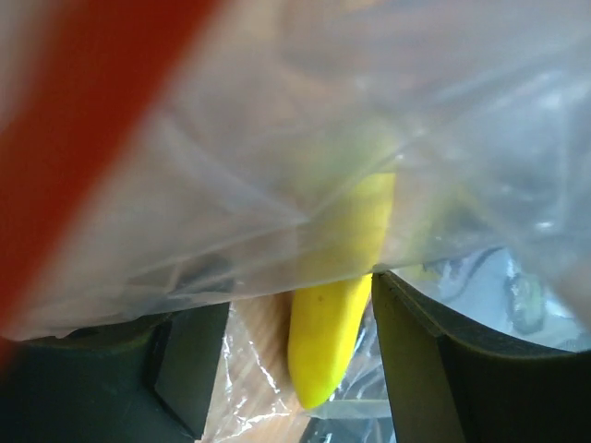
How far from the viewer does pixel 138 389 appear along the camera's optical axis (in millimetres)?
69

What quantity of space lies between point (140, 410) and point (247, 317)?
91 millimetres

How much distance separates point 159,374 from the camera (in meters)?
0.078

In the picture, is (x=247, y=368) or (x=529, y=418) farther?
(x=247, y=368)

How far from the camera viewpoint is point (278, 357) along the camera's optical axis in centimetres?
18.3

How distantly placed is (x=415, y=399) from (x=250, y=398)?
0.102m

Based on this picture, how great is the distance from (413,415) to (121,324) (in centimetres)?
7.5

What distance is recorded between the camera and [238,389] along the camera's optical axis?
0.163 m

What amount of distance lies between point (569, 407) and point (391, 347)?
74 mm

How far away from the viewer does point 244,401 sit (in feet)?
0.547

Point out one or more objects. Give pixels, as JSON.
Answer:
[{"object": "yellow banana", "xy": [336, 304]}]

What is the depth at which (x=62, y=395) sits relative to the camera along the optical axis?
0.052 meters

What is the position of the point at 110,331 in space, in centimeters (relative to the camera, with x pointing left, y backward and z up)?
(3.9, -7.3, -2.2)

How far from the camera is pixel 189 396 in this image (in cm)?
10.0

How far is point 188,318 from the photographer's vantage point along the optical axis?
0.098 metres

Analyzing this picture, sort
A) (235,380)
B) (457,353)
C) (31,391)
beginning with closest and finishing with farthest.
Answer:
(31,391) → (457,353) → (235,380)

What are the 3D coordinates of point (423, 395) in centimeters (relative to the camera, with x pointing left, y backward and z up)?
(-2.9, -8.5, -4.0)

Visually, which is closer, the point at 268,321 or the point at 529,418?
the point at 529,418
